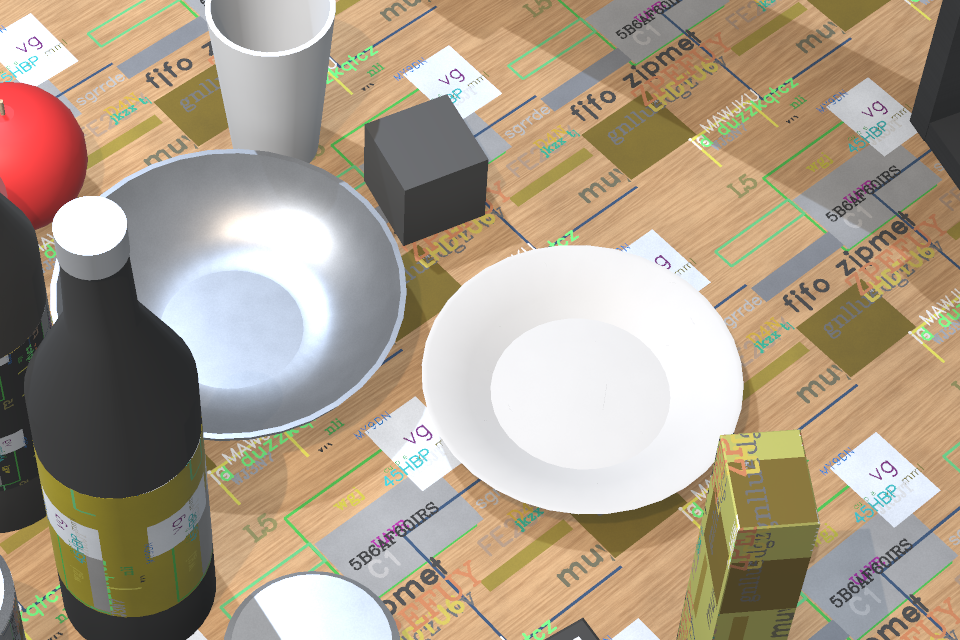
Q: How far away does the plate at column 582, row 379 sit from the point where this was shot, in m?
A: About 1.39 m
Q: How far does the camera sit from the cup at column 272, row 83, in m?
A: About 1.38 m
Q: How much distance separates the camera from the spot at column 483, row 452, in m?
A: About 1.35 m
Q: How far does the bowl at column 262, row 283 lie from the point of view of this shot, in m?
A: About 1.42 m
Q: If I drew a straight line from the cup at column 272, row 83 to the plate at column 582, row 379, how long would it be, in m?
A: About 0.22 m
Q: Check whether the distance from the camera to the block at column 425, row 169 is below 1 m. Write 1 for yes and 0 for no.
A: 0
